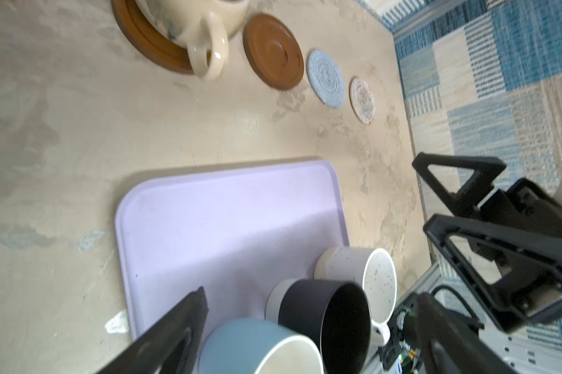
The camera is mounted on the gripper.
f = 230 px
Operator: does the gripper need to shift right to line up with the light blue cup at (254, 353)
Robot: no
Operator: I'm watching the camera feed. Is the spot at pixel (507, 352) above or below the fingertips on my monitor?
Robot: below
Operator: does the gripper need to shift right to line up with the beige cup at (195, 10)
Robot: no
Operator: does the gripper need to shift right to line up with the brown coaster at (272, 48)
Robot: no
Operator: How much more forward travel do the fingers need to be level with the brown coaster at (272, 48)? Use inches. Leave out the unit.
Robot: 13.3
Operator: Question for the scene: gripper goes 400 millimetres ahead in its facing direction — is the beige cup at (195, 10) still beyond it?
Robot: no
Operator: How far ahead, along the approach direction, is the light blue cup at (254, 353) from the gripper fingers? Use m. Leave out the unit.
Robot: 0.041
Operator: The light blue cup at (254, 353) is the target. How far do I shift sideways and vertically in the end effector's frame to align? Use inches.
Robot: left 1.7, down 4.4
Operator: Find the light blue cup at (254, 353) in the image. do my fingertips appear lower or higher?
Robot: higher
